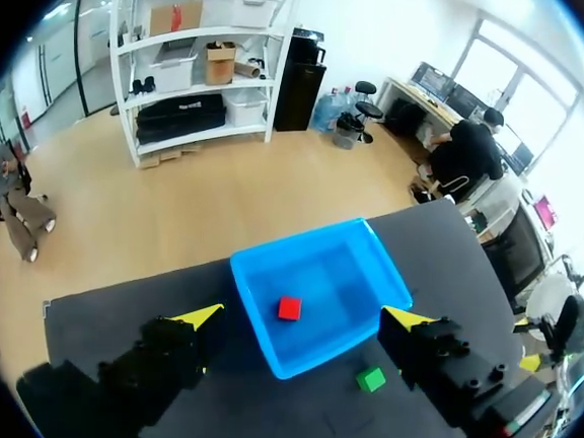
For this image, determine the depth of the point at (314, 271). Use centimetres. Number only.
34.5

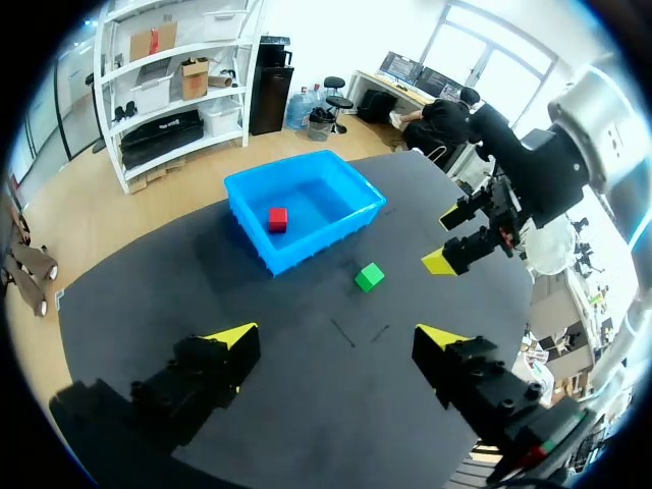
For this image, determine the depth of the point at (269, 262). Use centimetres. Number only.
28.2

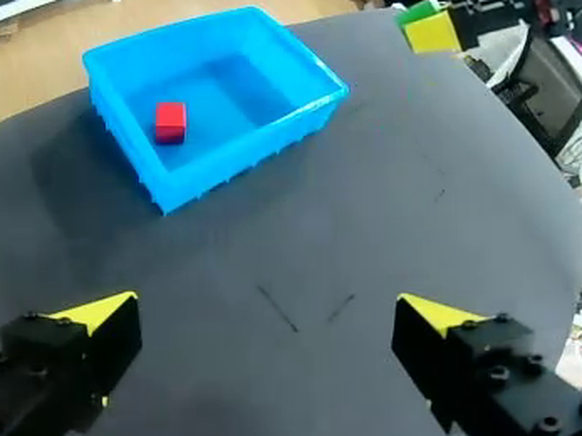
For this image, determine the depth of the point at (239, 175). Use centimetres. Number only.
34.7

